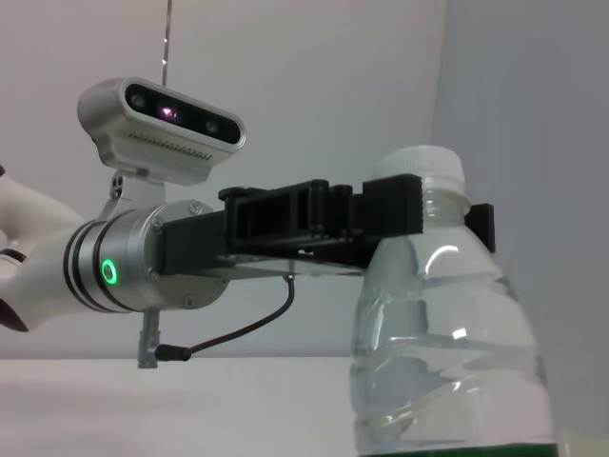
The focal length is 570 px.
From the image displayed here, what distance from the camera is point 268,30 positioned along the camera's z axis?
751 mm

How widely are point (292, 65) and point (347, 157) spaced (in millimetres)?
146

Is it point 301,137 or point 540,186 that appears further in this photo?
point 301,137

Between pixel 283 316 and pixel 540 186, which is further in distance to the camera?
pixel 283 316

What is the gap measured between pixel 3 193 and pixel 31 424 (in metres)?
0.251

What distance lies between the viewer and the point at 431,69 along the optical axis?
0.844 m

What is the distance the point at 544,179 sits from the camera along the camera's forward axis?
2.087ft

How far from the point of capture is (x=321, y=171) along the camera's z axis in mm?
800

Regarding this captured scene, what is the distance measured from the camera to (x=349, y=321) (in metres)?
0.842

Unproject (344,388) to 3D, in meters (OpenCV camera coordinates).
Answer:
(0.042, 0.192, 0.700)

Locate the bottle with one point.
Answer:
(446, 333)

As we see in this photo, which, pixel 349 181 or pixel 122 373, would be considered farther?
pixel 349 181

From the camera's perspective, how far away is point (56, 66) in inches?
26.00

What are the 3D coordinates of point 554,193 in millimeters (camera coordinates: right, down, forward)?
(260, -39, 621)

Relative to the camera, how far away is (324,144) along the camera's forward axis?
0.797 meters

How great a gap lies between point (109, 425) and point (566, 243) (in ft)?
1.580

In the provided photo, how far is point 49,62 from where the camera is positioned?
25.89 inches

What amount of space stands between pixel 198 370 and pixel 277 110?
0.349 meters
